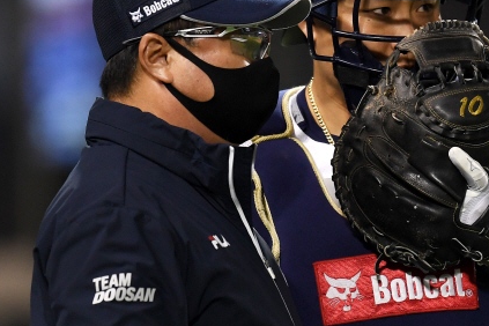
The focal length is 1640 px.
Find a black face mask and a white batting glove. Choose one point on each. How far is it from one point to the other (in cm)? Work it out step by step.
Black face mask: at (232, 96), depth: about 192.5 cm
White batting glove: at (482, 204), depth: about 199.4 cm
Offset in the image plane: about 32.3 cm
Depth offset = 199.4 - 192.5 = 6.9 cm
Total distance = sqrt(offset in the image plane^2 + depth offset^2) = sqrt(32.3^2 + 6.9^2) = 33.0 cm
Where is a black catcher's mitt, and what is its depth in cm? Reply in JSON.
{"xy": [419, 147], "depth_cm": 197.8}
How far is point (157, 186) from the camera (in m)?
1.834
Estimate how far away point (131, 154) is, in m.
1.846
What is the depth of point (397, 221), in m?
2.010
